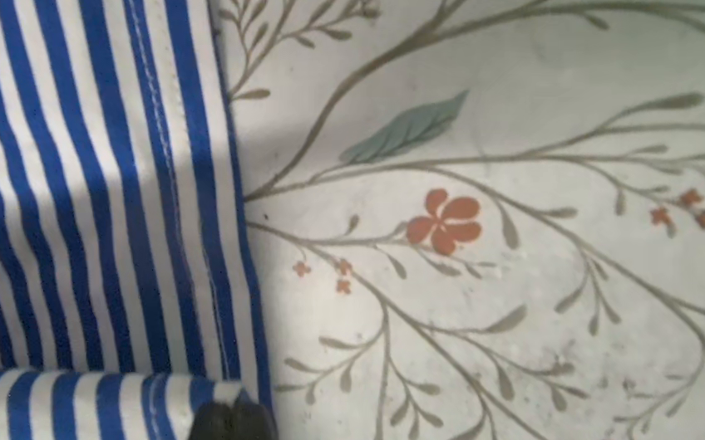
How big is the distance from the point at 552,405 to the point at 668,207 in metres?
0.054

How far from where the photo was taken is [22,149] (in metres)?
0.121

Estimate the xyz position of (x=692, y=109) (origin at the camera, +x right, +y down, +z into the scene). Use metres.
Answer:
(0.066, -0.022, 0.126)

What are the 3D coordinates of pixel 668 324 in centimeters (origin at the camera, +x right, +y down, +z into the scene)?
(6.8, 2.0, 14.9)

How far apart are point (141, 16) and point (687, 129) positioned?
0.115 metres

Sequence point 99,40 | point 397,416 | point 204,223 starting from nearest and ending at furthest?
point 99,40
point 204,223
point 397,416

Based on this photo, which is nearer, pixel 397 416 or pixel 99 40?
pixel 99 40

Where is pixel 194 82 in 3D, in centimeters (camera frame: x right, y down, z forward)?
(-3.5, -2.9, 11.8)

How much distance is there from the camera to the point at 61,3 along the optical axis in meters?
0.107

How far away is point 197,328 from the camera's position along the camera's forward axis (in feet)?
0.470

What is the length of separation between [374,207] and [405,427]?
0.060 m

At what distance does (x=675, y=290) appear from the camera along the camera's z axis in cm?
14.5

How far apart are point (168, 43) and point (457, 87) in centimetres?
6.3

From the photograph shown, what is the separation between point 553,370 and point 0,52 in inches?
5.86

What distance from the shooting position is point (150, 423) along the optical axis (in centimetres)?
12.5

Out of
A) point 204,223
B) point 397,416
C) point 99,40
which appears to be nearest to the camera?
point 99,40

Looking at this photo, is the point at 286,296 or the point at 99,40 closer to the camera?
the point at 99,40

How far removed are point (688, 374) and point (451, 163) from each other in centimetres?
7.3

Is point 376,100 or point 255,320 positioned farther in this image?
point 255,320

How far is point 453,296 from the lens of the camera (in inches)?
5.70

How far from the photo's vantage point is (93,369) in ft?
0.485

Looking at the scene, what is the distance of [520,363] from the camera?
15.3 centimetres

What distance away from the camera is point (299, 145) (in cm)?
12.6
